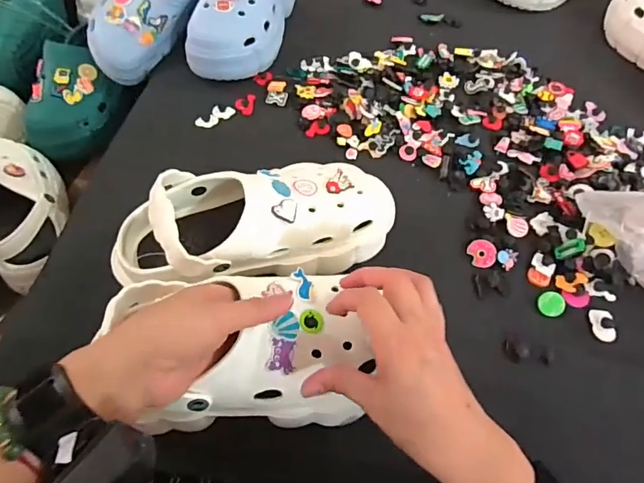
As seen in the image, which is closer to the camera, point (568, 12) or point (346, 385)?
point (346, 385)

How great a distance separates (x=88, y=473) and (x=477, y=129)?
54.8 centimetres

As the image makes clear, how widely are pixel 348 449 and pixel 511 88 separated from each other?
1.711 feet

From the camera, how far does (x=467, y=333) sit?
0.46 metres

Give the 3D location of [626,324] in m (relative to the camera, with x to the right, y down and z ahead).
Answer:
(0.315, 0.085, 0.502)

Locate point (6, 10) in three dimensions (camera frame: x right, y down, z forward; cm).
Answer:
(-49.8, -36.5, 70.9)

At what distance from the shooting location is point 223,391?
1.173 ft

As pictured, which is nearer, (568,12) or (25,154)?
(25,154)

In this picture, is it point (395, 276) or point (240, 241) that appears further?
point (240, 241)

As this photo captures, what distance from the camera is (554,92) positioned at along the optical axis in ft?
2.09

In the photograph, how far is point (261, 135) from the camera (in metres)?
0.59

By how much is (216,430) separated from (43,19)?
684 millimetres

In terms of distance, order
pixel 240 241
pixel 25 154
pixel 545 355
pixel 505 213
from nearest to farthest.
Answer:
pixel 240 241
pixel 545 355
pixel 505 213
pixel 25 154

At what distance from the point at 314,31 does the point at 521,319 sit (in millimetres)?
511

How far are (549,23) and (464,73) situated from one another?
0.20 meters

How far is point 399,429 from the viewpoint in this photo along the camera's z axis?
0.31m

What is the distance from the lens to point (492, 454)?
0.981 feet

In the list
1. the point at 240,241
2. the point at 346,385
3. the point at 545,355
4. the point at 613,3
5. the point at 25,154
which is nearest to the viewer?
the point at 346,385

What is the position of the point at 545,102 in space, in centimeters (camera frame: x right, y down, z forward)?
(29.7, -18.5, 63.0)

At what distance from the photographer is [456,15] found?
735 millimetres

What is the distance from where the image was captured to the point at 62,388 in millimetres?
274

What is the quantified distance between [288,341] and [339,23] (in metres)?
0.55

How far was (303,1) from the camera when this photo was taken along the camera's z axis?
0.75 metres
